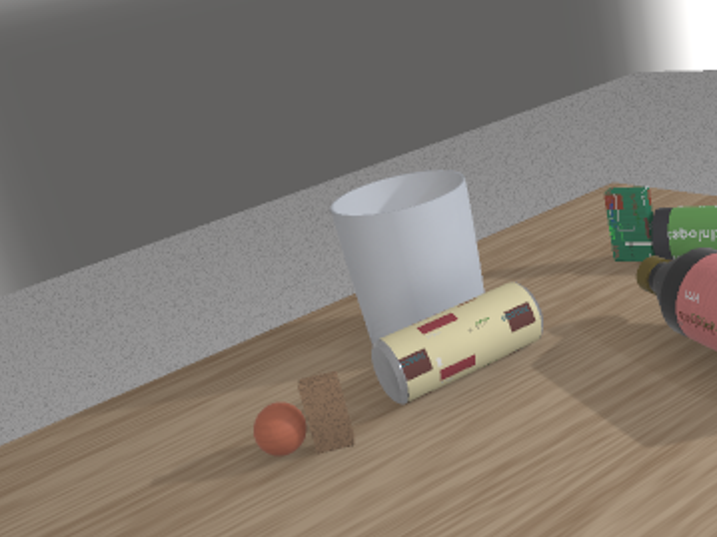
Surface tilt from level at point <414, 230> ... 89°
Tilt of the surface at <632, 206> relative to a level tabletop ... 90°
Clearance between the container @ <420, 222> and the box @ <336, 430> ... 0.111 m
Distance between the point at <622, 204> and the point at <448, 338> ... 0.254 m
